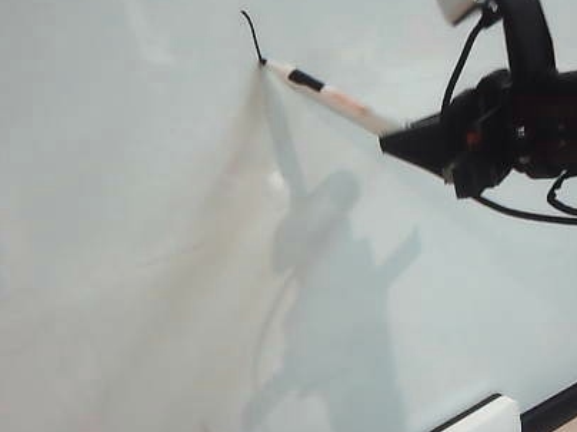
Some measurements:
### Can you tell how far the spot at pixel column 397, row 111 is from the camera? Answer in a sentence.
The spot at pixel column 397, row 111 has a depth from the camera of 55.8 centimetres.

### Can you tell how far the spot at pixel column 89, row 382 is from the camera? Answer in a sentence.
The spot at pixel column 89, row 382 has a depth from the camera of 50.4 centimetres.

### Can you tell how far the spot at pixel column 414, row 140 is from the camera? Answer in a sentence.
The spot at pixel column 414, row 140 has a depth from the camera of 40.2 centimetres.

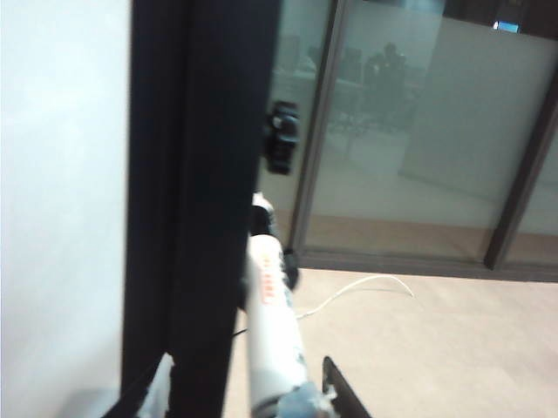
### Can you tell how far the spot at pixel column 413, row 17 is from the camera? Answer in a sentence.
The spot at pixel column 413, row 17 has a depth from the camera of 149.8 centimetres.

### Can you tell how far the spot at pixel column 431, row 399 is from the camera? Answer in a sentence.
The spot at pixel column 431, row 399 has a depth from the camera of 129.0 centimetres.

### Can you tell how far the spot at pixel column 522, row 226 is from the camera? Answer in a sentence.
The spot at pixel column 522, row 226 has a depth from the camera of 197.2 centimetres.

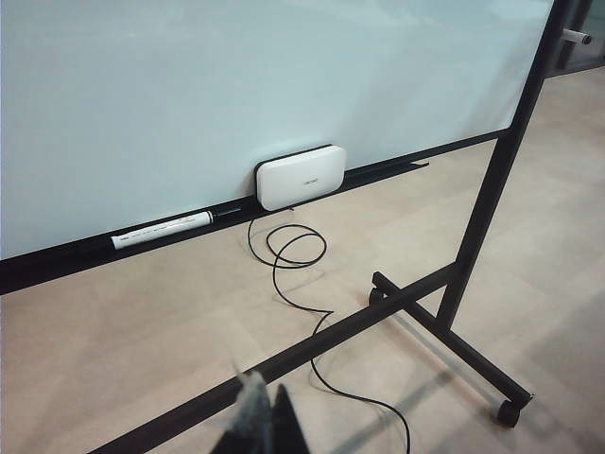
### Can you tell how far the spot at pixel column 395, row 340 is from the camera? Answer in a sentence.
The spot at pixel column 395, row 340 has a depth from the camera of 125.3 centimetres.

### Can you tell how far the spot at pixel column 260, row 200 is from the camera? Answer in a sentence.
The spot at pixel column 260, row 200 has a depth from the camera of 52.1 centimetres.

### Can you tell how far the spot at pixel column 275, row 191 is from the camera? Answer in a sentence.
The spot at pixel column 275, row 191 has a depth from the camera of 52.1 centimetres.

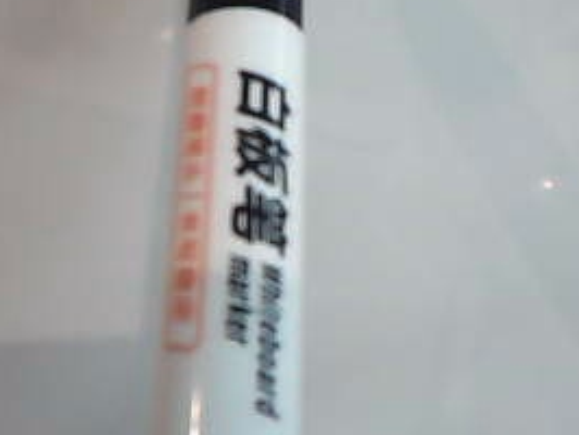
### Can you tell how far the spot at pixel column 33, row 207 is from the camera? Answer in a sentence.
The spot at pixel column 33, row 207 has a depth from the camera of 20.7 centimetres.

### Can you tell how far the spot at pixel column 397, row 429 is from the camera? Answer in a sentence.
The spot at pixel column 397, row 429 has a depth from the camera of 21.7 centimetres.

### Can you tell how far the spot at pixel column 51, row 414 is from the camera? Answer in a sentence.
The spot at pixel column 51, row 414 has a depth from the camera of 23.5 centimetres.

